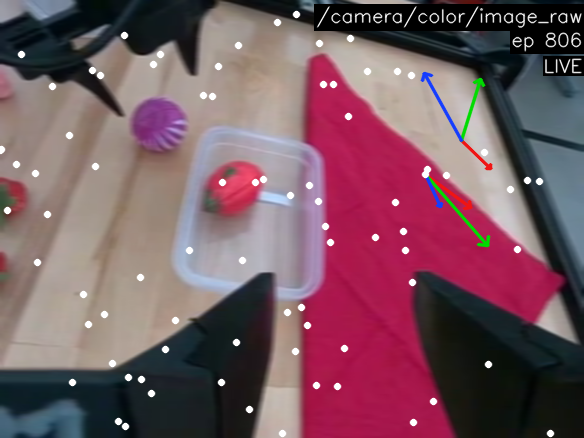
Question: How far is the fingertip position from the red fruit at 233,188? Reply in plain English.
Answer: Right now, the red fruit at 233,188 is 10.5 inches from the gripper tips.

